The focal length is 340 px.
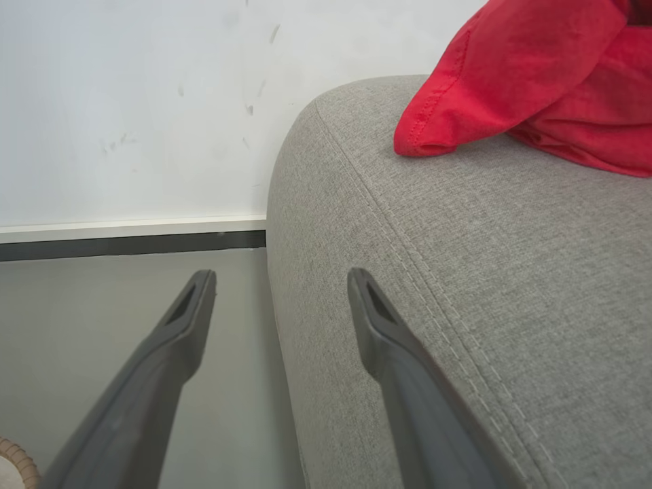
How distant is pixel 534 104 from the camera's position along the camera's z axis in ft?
0.531

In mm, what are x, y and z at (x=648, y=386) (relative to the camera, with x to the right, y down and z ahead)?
(96, 42, 98)

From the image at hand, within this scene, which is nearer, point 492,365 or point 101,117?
point 492,365

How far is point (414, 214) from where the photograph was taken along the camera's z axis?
6.73 inches

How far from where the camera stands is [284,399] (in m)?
0.406

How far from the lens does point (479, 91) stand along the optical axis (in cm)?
17.9

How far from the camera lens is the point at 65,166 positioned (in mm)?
433

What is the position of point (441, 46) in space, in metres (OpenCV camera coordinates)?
(0.153, -0.262, 0.466)

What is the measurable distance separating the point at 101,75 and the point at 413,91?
0.369 meters

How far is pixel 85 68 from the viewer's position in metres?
0.375

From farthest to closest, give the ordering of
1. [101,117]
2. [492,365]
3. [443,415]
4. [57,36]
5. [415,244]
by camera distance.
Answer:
[101,117] > [57,36] > [415,244] > [492,365] > [443,415]

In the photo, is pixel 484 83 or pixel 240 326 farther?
pixel 240 326

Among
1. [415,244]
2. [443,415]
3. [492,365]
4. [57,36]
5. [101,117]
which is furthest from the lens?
[101,117]

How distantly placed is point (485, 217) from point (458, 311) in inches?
1.96

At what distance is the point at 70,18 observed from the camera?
13.55 inches

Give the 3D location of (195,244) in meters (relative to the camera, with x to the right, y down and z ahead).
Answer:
(-0.229, -0.001, 0.560)

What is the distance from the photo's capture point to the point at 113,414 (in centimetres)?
5.6

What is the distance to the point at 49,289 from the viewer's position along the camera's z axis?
1.532 feet

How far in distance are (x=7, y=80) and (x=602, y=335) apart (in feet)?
1.906

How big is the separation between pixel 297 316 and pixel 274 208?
0.135m

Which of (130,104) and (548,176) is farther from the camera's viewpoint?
(130,104)

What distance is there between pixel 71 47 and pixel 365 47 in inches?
13.98

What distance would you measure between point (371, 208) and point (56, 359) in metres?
0.470
